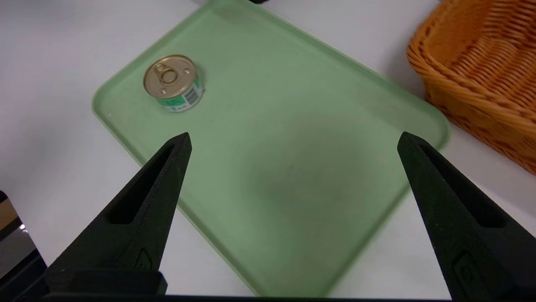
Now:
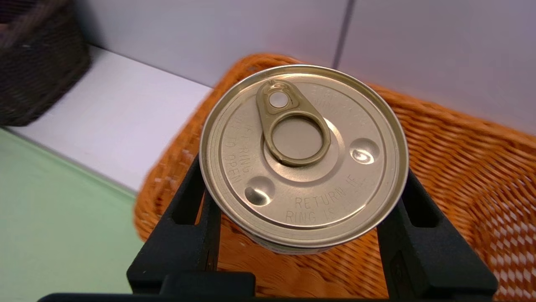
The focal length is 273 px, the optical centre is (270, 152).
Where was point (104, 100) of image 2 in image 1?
out of view
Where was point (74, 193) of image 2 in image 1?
[301, 56]
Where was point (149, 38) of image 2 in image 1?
out of view
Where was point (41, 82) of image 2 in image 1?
out of view
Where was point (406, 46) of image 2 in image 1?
out of view
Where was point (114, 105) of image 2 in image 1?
out of view
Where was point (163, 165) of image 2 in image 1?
[424, 22]
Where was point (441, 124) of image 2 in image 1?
out of view
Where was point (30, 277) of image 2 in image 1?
[276, 104]
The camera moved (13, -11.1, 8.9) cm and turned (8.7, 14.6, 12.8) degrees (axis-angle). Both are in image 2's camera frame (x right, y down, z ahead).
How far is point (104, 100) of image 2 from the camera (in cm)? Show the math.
In image 1: out of view, so can't triangulate
Estimated depth ≈ 35.6 cm
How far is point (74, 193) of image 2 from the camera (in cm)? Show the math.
In image 1: (301, 56)
Lens distortion: small
Without the rotation = (301, 56) rotated by (-8.7, -14.6, -12.8) degrees = (215, 103)
Parallax in x = 215 − 74 = 141 px
Pixels from centre = 215 − 270 = -55 px
Depth = (focal length × move right − pixels from centre × move ahead) ÷ parallax = (273 × 13 − (-55) × 8.9) ÷ 141 = (3549 − (-489.5)) ÷ 141 = 4038.5 ÷ 141 = 28.6 cm
